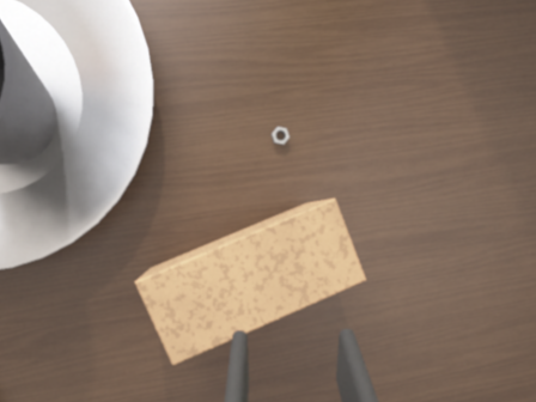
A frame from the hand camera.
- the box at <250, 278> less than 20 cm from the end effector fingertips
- yes
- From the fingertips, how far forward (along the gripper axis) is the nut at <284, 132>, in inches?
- approx. 6.6 in
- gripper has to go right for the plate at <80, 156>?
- no
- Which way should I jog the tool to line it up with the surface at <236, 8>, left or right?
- left
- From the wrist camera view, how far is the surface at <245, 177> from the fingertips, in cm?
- approx. 16.1 cm
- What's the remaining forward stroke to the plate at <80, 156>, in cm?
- approx. 14.2 cm
